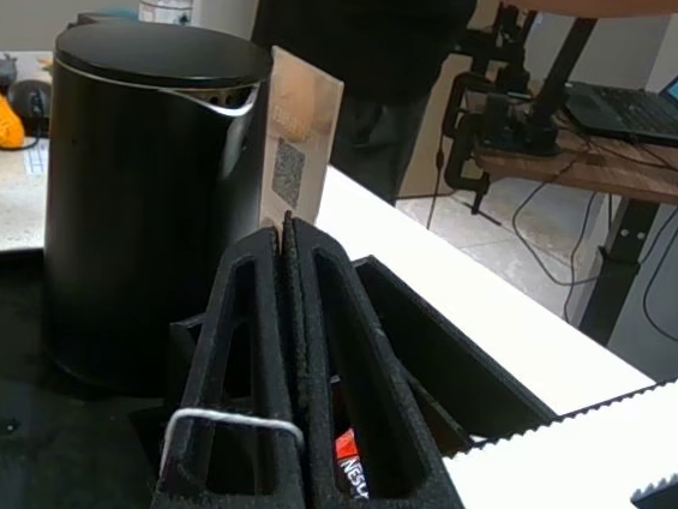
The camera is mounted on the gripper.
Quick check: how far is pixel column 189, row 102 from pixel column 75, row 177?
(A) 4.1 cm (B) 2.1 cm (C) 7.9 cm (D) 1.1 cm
C
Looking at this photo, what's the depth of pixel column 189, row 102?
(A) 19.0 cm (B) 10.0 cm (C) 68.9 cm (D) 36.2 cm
D
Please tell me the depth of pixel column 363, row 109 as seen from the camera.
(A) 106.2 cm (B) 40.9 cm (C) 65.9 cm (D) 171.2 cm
A
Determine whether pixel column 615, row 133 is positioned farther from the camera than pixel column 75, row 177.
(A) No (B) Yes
B
